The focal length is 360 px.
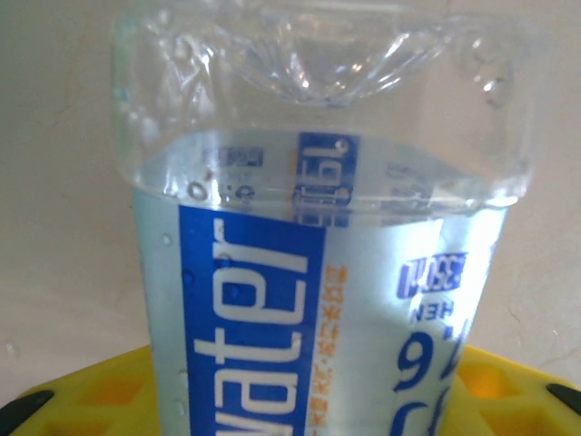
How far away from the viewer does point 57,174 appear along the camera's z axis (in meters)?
0.099

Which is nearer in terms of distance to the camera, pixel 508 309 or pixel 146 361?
pixel 146 361

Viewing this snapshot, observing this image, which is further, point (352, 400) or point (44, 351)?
point (44, 351)

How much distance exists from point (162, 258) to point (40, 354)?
103mm

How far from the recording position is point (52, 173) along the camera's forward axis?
99 millimetres

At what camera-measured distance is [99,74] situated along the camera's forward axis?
3.56 inches

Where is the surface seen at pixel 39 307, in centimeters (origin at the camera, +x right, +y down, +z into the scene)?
(-8.1, 2.9, 11.3)

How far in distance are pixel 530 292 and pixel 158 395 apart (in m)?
0.122

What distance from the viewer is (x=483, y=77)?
0.096 m

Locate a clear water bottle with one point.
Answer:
(309, 272)

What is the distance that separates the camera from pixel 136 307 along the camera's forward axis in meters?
0.115

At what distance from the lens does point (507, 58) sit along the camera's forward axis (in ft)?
0.309

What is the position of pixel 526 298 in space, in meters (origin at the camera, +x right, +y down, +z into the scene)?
(0.082, 0.028, 0.123)

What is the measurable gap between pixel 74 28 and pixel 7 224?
0.059 meters

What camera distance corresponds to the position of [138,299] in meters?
0.114

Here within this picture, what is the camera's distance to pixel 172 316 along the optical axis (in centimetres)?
5.4

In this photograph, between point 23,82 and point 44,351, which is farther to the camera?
point 44,351

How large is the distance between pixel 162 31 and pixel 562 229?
0.133m
